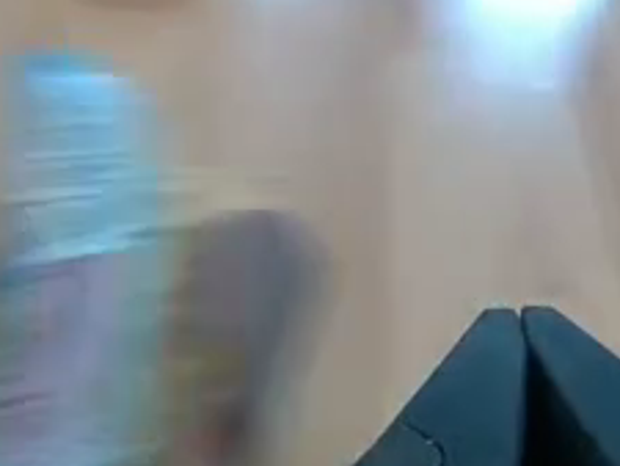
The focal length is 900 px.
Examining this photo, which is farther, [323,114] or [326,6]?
[326,6]

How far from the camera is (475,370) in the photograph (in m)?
0.085

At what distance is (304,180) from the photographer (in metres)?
0.363

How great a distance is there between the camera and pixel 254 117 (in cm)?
38.4

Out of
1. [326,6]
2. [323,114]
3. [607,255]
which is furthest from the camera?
[326,6]

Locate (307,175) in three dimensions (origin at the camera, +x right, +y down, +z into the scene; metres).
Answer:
(0.000, -0.024, 0.365)

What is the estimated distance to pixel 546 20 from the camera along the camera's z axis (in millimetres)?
465

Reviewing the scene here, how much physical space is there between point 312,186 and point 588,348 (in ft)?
0.899

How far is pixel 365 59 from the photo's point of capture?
0.421 meters

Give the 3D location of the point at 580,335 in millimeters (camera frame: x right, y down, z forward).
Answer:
(30, 11, 95)

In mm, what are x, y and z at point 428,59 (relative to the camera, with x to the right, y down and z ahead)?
(58, -85, 428)

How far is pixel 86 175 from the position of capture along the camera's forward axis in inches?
7.69

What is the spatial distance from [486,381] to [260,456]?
209 mm

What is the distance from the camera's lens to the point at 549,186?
379 mm

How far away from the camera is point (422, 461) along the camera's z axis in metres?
0.067

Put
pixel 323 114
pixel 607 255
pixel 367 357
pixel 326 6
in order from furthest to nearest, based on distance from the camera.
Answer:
pixel 326 6 → pixel 323 114 → pixel 607 255 → pixel 367 357

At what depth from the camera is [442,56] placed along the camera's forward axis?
0.431 m

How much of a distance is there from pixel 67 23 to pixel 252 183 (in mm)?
124

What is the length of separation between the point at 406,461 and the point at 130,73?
1.140ft

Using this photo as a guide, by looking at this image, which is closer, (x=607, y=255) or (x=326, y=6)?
(x=607, y=255)

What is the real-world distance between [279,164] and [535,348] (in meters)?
0.281

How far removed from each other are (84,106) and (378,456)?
0.157 meters
